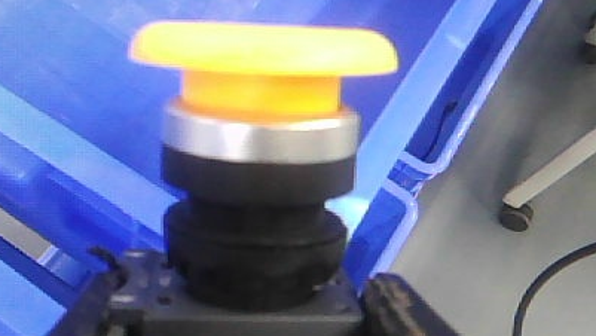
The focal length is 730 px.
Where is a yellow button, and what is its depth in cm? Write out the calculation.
Position in the image: (245, 70)
Edges: (261, 115), (265, 25)
Size in the image = √((265 - 261)² + (115 - 25)²) = 90 px
Physical size ≈ 1.2 cm
Depth = focal length · physical size / size in the image = 730 · 1.2 / 90 = 9.7 cm
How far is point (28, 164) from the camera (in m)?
0.27
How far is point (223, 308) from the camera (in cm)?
9.8
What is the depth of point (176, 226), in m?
0.10
